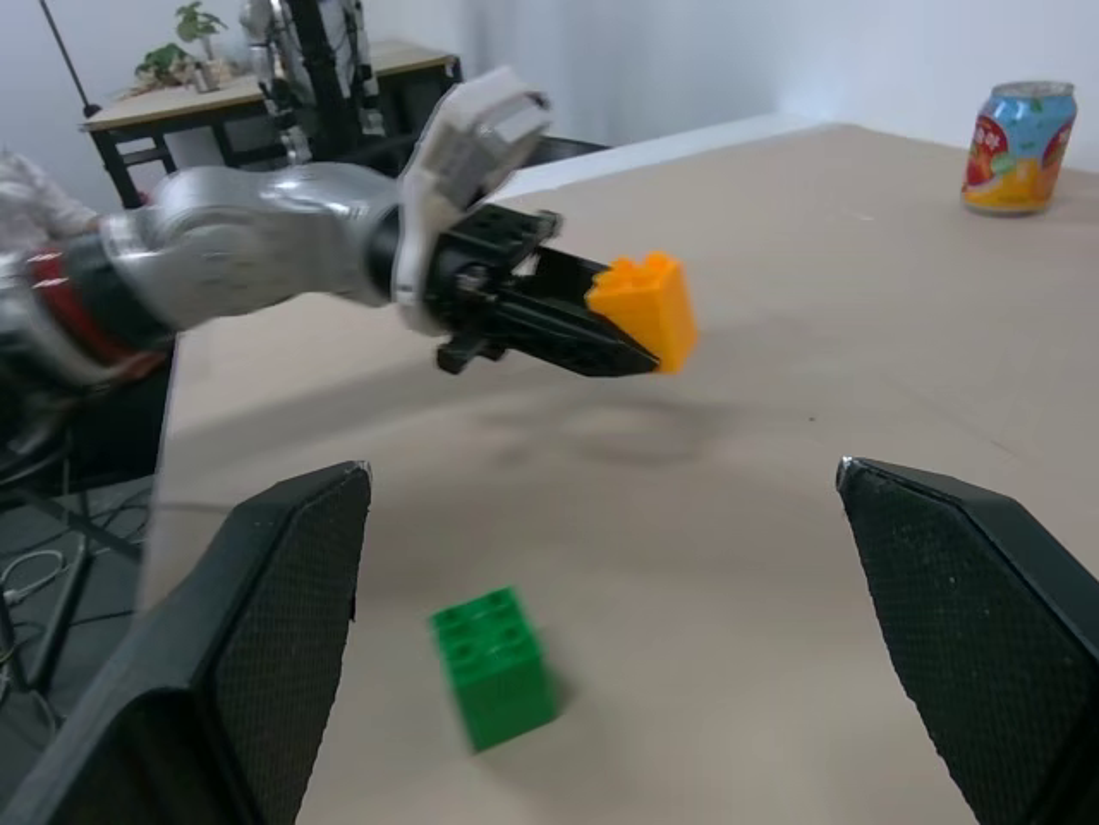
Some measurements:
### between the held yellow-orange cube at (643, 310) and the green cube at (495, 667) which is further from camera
the held yellow-orange cube

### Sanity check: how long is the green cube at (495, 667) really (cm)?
4.4 centimeters

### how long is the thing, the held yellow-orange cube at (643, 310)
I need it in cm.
4.7 centimeters

